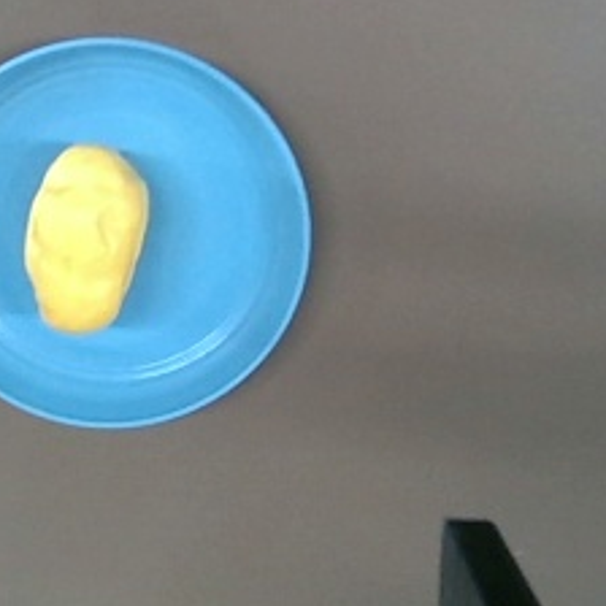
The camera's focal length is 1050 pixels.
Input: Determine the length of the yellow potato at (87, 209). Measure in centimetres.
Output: 8.5 cm
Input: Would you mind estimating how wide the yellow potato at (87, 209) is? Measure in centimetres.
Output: 5.3 cm
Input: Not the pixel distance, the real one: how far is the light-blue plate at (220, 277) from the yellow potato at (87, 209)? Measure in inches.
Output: 3.6 in
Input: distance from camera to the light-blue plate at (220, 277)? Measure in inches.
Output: 21.0 in
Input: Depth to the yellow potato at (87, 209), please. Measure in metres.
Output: 0.474 m
